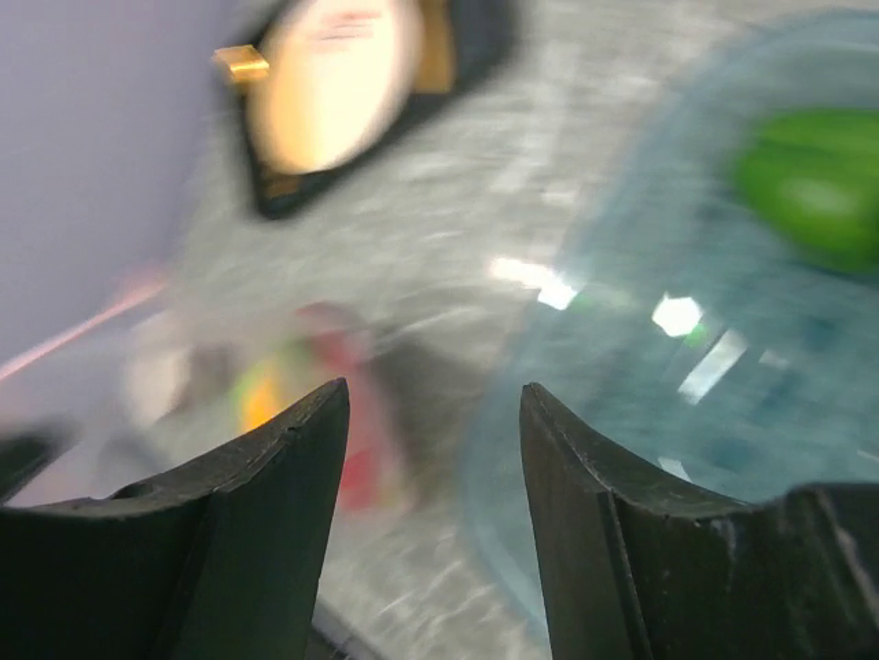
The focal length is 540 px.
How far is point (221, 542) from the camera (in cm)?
7.0
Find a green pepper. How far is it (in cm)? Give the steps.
Position in the image: (806, 178)
Opposite edges: (806, 112), (806, 256)
Size in pixels = 256 − 112 = 144 px
Physical size ≈ 7.6 cm
Distance = focal length × physical size ÷ size in pixels = 540 × 7.6 ÷ 144 = 28.5 cm
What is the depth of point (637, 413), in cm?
36.5
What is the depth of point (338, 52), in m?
0.55
